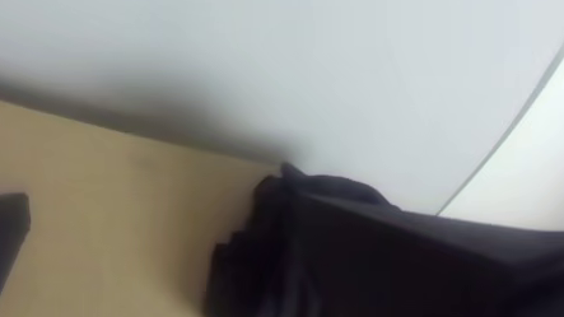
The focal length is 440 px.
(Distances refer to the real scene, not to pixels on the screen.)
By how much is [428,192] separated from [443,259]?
32.19 inches

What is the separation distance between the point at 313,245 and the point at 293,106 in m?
0.539

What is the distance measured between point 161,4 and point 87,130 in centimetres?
18.1

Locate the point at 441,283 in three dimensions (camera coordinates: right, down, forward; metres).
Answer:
(0.027, 0.020, 0.066)

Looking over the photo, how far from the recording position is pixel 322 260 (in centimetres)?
10.5

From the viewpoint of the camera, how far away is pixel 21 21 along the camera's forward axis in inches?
18.73

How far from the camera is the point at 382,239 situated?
82mm

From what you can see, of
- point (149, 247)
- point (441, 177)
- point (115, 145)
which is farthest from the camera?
point (441, 177)

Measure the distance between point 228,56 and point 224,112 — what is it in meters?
0.096

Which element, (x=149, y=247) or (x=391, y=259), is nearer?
(x=391, y=259)

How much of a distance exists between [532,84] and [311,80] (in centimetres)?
41.4

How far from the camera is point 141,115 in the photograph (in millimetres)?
618

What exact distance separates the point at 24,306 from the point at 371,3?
514 millimetres

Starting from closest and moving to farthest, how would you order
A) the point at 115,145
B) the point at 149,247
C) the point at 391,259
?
the point at 391,259, the point at 149,247, the point at 115,145

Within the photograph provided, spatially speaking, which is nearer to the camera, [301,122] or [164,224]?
[164,224]

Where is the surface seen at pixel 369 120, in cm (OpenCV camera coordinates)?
(13.9, -5.6, 67.9)

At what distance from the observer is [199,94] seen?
0.605m

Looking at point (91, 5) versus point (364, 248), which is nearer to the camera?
point (364, 248)

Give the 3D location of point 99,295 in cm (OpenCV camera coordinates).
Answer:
(-14.8, 12.3, 33.9)

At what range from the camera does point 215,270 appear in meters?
0.399

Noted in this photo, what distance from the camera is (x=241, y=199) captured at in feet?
1.597

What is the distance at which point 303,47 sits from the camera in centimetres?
57.0

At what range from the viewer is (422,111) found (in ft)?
2.236
